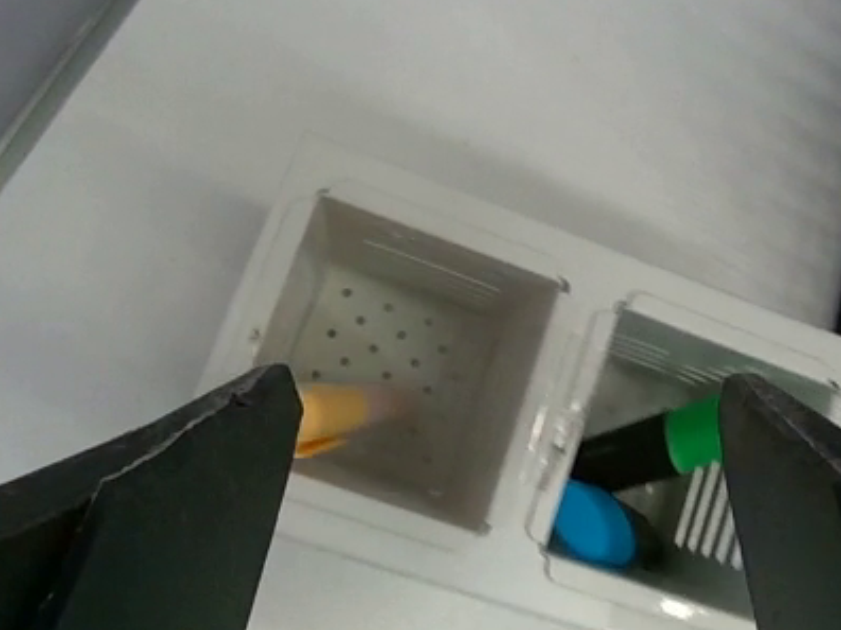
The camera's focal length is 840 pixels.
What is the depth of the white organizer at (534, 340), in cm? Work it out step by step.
True size: about 10.4 cm
Opposite edges: (461, 590), (591, 245)
Apparent size = sqrt((591 - 461)^2 + (590 - 245)^2) = 369 px
Depth = focal length * true size / apparent size = 840 * 10.4 / 369 = 23.7 cm
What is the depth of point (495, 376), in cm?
28.0
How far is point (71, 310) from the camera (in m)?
0.335
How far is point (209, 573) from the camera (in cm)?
11.5
